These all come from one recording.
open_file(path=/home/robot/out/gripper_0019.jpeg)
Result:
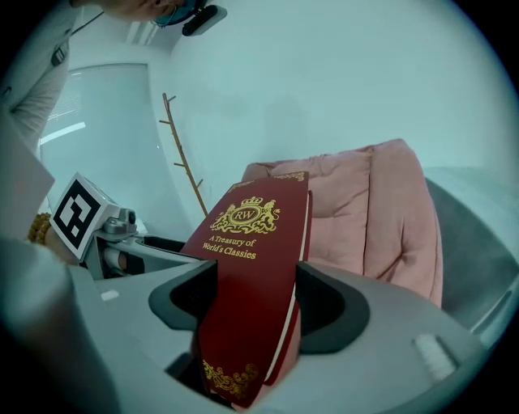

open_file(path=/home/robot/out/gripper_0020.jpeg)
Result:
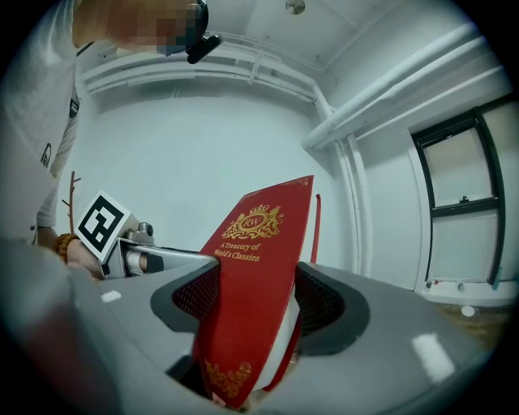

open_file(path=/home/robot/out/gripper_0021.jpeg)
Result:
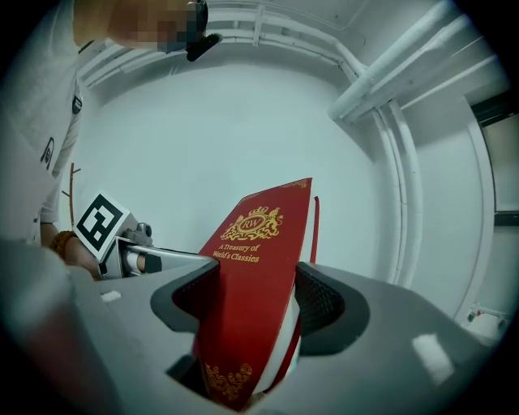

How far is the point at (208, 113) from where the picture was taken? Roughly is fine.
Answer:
I'd say 53 cm.
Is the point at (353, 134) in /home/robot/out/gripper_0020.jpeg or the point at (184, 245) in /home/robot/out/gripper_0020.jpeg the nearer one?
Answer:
Closer: the point at (184, 245) in /home/robot/out/gripper_0020.jpeg
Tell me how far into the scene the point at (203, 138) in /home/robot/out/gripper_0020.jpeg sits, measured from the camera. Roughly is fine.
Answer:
The point at (203, 138) in /home/robot/out/gripper_0020.jpeg sits about 112 cm away.
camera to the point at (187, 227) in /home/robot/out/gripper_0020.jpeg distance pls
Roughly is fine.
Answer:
98 cm or so.
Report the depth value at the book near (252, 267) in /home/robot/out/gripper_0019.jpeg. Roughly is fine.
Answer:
It's about 9 cm away.
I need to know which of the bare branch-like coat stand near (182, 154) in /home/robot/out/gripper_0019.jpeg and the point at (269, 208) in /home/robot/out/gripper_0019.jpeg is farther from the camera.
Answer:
The bare branch-like coat stand near (182, 154) in /home/robot/out/gripper_0019.jpeg, it's more distant.
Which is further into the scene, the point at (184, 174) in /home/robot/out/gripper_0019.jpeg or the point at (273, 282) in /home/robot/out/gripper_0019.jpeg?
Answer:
The more distant is the point at (184, 174) in /home/robot/out/gripper_0019.jpeg.
